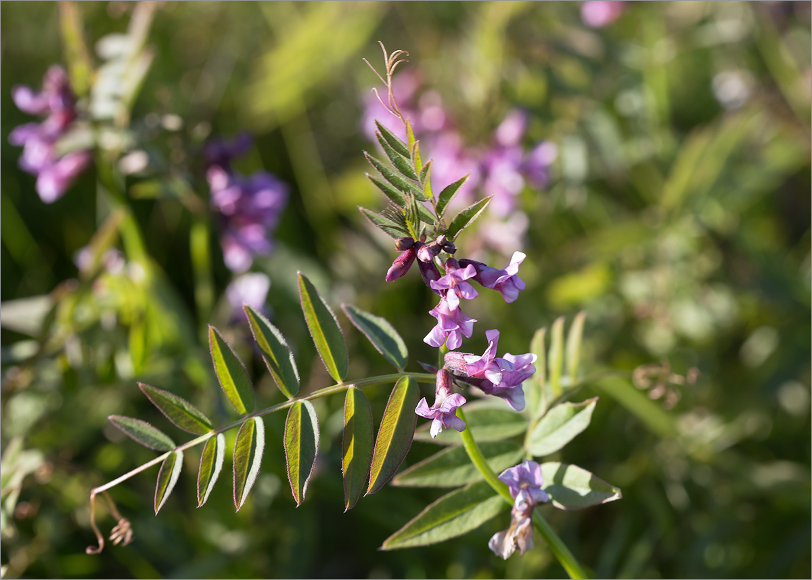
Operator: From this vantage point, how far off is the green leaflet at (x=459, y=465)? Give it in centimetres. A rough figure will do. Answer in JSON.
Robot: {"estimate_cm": 19}
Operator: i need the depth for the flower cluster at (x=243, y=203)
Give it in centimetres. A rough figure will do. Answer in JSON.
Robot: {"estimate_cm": 26}
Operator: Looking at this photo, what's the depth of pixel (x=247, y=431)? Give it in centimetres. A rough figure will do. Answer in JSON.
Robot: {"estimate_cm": 18}
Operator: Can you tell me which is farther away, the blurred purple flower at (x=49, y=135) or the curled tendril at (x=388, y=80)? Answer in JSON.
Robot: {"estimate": "blurred purple flower"}
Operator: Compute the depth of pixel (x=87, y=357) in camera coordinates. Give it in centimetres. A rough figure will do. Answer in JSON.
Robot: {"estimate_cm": 26}
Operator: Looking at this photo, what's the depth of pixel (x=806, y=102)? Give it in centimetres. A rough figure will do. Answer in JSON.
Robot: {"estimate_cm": 34}
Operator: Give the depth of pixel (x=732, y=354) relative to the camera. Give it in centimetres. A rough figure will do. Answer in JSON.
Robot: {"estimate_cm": 33}
